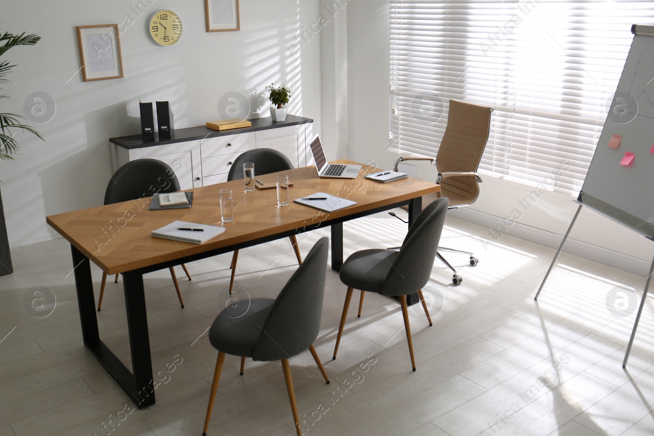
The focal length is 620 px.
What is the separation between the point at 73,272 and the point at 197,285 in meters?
1.04

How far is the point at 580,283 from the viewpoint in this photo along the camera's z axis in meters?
4.37

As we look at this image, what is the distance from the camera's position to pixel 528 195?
5.15 m

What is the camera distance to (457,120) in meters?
4.84

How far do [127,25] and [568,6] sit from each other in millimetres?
3607

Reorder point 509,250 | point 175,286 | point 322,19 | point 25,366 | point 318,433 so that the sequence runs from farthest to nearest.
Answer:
point 322,19 > point 509,250 > point 175,286 > point 25,366 > point 318,433

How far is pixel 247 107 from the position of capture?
20.3 feet

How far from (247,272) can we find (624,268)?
2.80 metres

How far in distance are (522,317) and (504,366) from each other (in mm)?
636

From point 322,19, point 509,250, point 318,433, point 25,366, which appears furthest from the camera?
point 322,19

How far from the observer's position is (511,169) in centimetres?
527

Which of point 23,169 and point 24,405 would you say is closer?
point 24,405

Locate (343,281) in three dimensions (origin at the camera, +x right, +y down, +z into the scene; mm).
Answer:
(92, 345, 3385)

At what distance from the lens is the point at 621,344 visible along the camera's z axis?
3.57 metres

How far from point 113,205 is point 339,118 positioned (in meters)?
3.59

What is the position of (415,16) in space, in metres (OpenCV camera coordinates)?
(0.85, -1.94, 5.88)

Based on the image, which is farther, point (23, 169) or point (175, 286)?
point (23, 169)

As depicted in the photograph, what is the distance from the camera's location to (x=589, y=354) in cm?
347

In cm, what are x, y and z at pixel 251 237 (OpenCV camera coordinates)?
(-39, 10, 316)

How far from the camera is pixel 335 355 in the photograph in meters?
3.44

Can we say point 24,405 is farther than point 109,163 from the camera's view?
No

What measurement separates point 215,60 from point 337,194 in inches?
108

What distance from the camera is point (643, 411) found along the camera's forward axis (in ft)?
9.76
